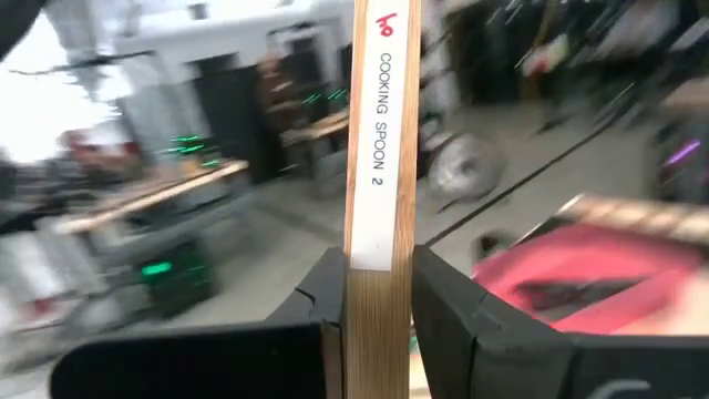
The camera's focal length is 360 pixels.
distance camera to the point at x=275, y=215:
4.00 m.
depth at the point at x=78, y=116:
3.26 m.
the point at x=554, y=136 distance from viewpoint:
4.04 m.
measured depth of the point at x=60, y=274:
2.71 m.
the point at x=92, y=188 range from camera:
2.78 m.
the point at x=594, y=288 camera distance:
0.57 m.
